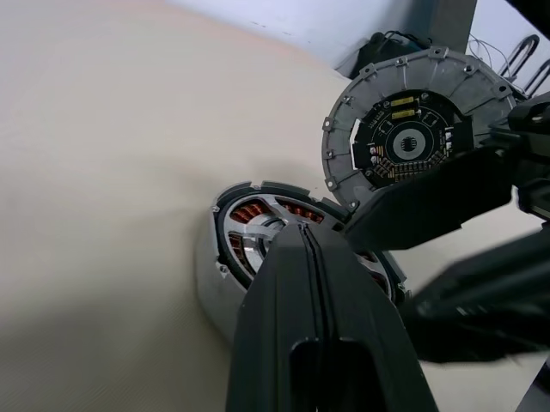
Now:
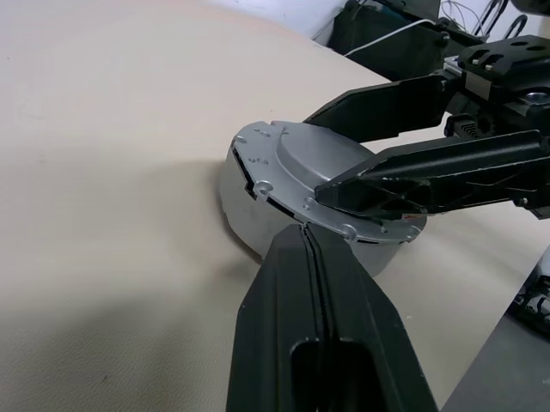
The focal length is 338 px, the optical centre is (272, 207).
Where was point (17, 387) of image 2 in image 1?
out of view
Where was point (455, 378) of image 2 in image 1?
out of view
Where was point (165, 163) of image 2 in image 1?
[153, 198]
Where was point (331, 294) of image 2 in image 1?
on the gripper
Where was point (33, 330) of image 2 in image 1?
out of view
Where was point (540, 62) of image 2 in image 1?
out of view
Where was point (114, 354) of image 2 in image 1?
out of view
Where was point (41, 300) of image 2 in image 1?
out of view
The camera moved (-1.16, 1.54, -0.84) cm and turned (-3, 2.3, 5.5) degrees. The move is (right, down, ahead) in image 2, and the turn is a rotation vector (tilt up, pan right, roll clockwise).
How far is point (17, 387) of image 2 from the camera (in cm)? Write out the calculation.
In image 1: out of view, so can't triangulate
Depth by eye ≈ 8.3 cm
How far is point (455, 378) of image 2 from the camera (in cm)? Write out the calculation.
In image 1: out of view, so can't triangulate
Depth by eye ≈ 12.8 cm
